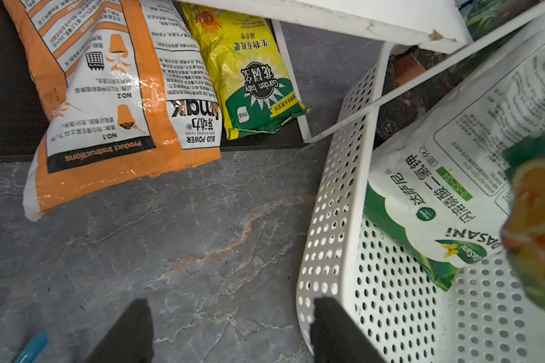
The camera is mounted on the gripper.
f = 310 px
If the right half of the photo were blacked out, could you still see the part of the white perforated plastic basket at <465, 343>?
No
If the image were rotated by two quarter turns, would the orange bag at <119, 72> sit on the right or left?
Right
